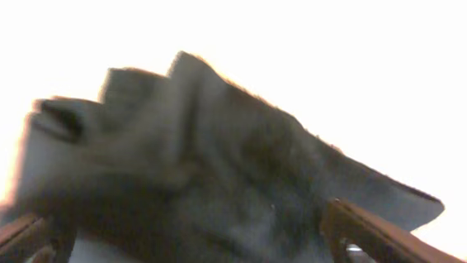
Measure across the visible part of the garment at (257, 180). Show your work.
Physical size ≈ 25.5 cm
Edge pixels: (29, 123), (424, 223)
Size in the image = √((424 - 29)² + (223 - 123)²) = 407 px
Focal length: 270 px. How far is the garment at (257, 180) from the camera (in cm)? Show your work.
Distance from the camera = focal length · physical size / size in the image = 270 · 25.5 / 407 = 16.9 cm
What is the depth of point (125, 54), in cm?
15.1
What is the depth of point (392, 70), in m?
0.153
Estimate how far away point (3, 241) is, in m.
0.062
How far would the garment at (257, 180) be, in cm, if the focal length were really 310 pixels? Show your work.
Distance from the camera = focal length · physical size / size in the image = 310 · 25.5 / 407 = 19.4 cm
